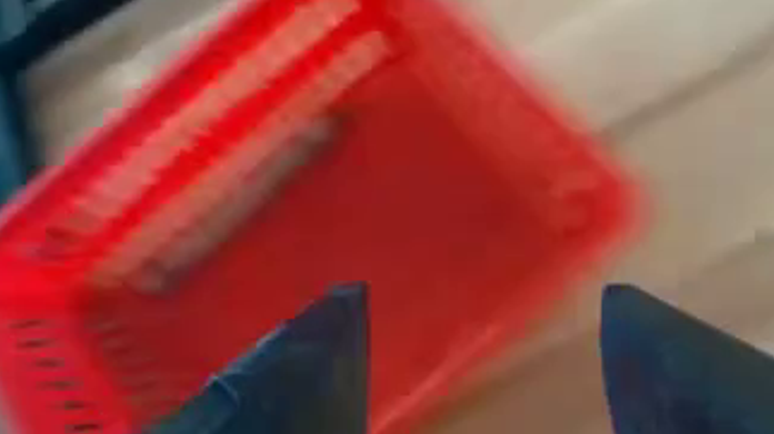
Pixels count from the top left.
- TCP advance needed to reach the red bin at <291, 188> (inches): 5.5
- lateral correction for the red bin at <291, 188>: left
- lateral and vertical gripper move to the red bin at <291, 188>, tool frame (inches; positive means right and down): -2.0, 1.3
